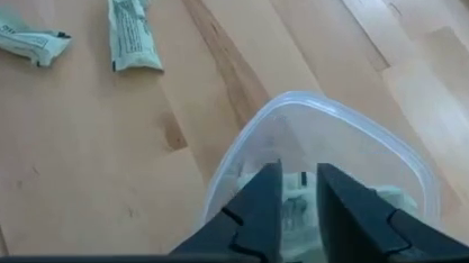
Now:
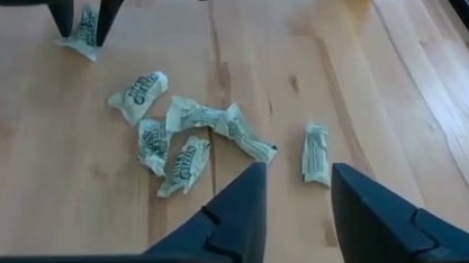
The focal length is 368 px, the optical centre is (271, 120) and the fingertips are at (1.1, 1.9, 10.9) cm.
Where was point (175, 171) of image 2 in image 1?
out of view
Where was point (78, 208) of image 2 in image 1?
out of view
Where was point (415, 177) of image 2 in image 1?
[287, 27]
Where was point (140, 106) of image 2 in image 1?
out of view
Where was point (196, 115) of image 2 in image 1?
out of view
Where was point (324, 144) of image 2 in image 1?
[140, 11]
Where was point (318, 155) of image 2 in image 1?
[132, 29]
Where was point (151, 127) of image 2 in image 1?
out of view
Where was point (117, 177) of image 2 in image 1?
out of view
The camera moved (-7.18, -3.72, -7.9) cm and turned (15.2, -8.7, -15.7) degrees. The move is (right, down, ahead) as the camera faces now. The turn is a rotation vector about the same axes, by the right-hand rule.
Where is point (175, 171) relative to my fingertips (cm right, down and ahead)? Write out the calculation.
Same point in image 1: out of view, so can't triangulate
Depth by eye ≈ 25.2 cm
Right of the camera = (x - centre x) × depth / focal length = (175 - 271) × 25.2 / 368 = -6.6 cm
Down from the camera = (y - centre y) × depth / focal length = (171 - 120) × 25.2 / 368 = 3.5 cm
From the fingertips = (right, down, depth) - fingertips = (-6.6, 3.5, 25.2) - (1.1, 1.9, 10.9) = (-7.7, 1.6, 14.3) cm
Would the fingertips close on that exact spot? no
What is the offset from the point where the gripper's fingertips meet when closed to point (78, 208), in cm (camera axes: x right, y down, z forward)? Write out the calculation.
Same point in image 1: out of view, so can't triangulate
Depth by eye ≈ 23.0 cm
Right of the camera ≈ -12.2 cm
Down from the camera ≈ 5.6 cm
From the fingertips = (right, down, depth) - fingertips = (-12.2, 5.6, 23.0) - (1.1, 1.9, 10.9) = (-13.3, 3.7, 12.1) cm
Would the fingertips close on that exact spot? no
